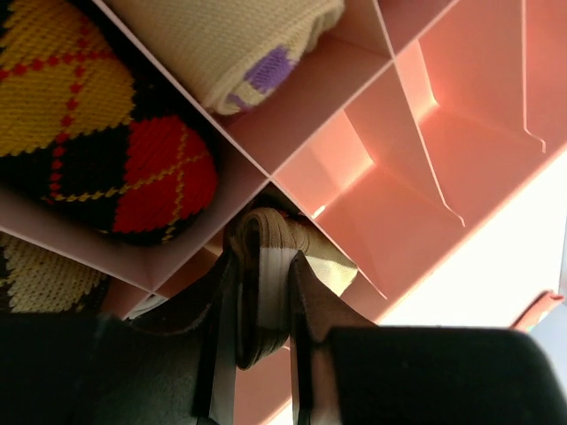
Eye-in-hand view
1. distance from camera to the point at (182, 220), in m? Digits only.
0.113
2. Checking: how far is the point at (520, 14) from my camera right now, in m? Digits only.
0.139
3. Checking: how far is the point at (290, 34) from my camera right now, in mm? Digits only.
86
